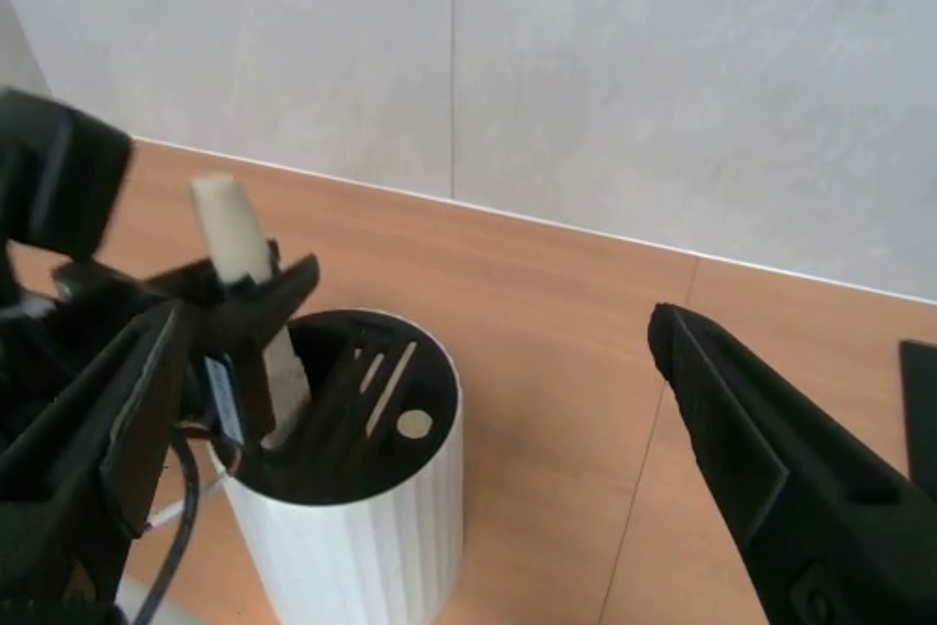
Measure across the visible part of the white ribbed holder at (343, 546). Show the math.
True size ≈ 13.6 cm
Edges: (265, 585), (462, 489)
Apparent size = sqrt((462 - 265)^2 + (585 - 489)^2) = 219 px
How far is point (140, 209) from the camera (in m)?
0.865
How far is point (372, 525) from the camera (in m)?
0.327
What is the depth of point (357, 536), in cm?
32.6
